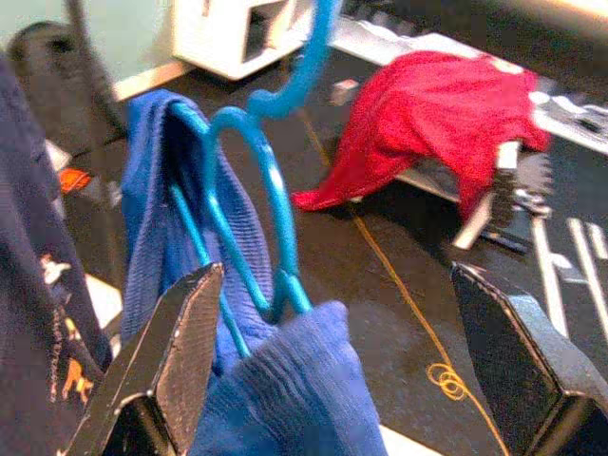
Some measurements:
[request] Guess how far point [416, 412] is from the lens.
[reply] In camera coordinates, point [416, 412] has a depth of 36.3 inches.
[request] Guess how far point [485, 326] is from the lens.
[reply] In camera coordinates, point [485, 326] has a depth of 3.5 inches.
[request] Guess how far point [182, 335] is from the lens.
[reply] In camera coordinates, point [182, 335] has a depth of 3.1 inches.
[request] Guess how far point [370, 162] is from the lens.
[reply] In camera coordinates, point [370, 162] has a depth of 45.7 inches.
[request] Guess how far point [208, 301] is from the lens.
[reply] In camera coordinates, point [208, 301] has a depth of 3.8 inches.
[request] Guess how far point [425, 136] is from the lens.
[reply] In camera coordinates, point [425, 136] has a depth of 42.6 inches.
